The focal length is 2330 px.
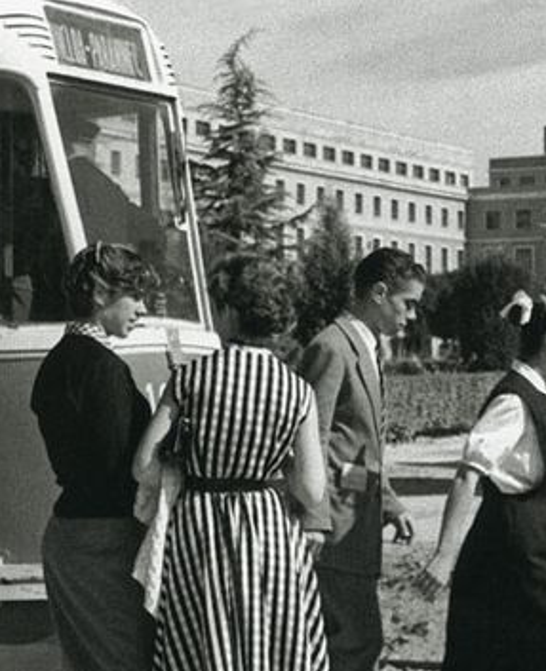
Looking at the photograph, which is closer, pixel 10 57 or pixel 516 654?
pixel 516 654

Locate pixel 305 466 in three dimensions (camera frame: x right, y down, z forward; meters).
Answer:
(0.10, 0.40, 7.07)

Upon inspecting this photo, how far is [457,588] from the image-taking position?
824 cm

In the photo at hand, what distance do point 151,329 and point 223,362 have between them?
3489mm

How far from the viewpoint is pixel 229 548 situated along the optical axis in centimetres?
699

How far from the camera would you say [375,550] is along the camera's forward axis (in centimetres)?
875

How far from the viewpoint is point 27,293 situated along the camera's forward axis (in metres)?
10.1

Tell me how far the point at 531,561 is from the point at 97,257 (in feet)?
6.89

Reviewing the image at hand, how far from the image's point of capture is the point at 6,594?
9.84 m

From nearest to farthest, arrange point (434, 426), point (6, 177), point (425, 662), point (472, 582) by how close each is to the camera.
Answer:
point (472, 582) → point (6, 177) → point (425, 662) → point (434, 426)

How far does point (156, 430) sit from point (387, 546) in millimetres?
13813

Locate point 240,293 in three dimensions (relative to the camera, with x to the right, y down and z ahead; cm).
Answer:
(-11, -14, 756)

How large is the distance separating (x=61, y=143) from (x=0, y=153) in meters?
0.28

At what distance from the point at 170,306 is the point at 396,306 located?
2.37m

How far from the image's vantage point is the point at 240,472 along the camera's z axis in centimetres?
700

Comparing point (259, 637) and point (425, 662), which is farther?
point (425, 662)

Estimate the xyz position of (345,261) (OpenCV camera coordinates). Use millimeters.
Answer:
(2334, -2396, 75420)

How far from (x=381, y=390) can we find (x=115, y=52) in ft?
8.90

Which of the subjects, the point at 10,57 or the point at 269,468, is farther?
the point at 10,57

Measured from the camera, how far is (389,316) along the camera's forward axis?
28.2ft

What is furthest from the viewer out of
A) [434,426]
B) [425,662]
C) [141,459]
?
[434,426]

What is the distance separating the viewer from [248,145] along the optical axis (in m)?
45.6

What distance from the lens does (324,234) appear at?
7598cm
